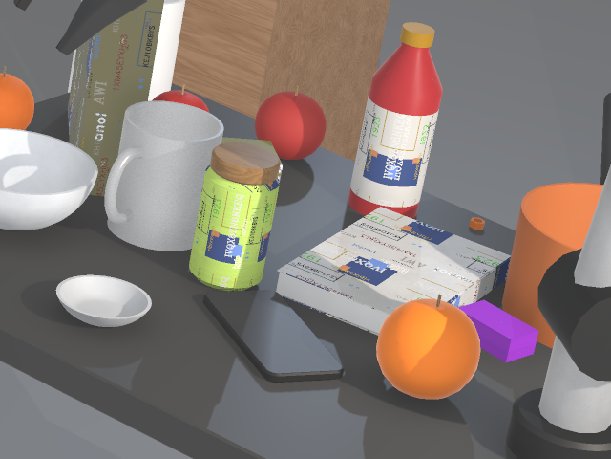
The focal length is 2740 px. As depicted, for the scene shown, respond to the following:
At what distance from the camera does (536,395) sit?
2.180m

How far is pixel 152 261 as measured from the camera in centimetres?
236.5

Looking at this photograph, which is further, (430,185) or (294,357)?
(430,185)

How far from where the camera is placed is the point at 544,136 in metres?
5.156

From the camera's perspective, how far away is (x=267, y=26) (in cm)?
444.0

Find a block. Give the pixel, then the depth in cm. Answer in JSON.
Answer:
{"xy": [501, 332], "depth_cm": 230.7}

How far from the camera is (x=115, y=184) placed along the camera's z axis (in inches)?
92.10

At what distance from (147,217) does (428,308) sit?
307 mm

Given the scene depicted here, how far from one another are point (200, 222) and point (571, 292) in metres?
0.374

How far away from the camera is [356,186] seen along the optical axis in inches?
99.94

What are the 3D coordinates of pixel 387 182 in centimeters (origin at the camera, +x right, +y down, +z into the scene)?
(7.5, -4.3, 251.8)

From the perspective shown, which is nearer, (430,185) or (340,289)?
(340,289)

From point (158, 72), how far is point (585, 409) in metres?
0.704

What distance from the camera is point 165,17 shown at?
103.59 inches

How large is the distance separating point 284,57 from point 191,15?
0.170 meters

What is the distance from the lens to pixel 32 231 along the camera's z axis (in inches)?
93.58

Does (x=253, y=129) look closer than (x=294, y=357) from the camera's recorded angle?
No

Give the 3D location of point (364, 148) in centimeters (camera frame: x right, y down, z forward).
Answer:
(5.4, -7.4, 252.3)

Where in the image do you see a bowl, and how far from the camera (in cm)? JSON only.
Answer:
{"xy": [103, 300], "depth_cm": 226.9}
